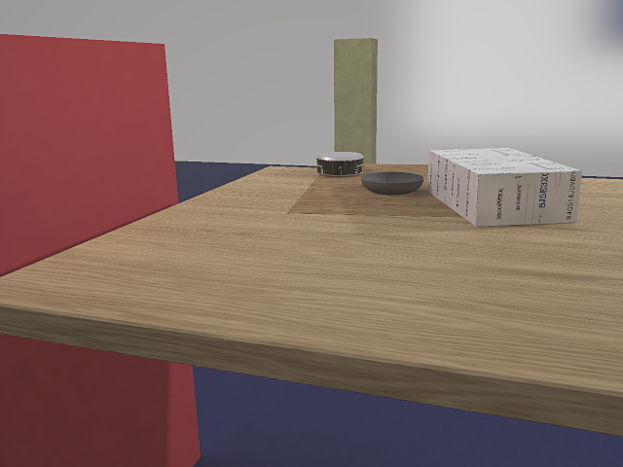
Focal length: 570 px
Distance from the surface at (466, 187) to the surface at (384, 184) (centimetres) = 16.2
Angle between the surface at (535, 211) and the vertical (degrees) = 0
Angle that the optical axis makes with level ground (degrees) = 16
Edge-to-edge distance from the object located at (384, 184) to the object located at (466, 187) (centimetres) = 0.6
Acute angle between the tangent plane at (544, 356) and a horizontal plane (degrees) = 0
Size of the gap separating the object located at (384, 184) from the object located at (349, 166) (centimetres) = 8.4
